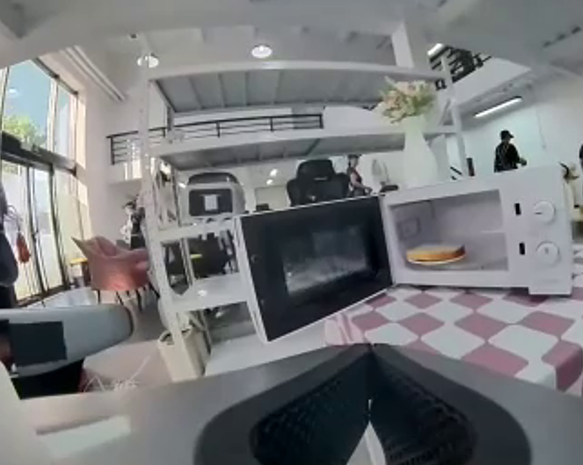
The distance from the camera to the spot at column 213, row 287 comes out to 1.7 m.
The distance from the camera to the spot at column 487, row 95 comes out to 3.6 m.
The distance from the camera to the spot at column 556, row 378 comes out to 0.2 m.
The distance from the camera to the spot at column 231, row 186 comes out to 1.5 m.
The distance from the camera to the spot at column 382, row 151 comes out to 2.2 m.
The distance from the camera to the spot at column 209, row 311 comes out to 2.3 m.
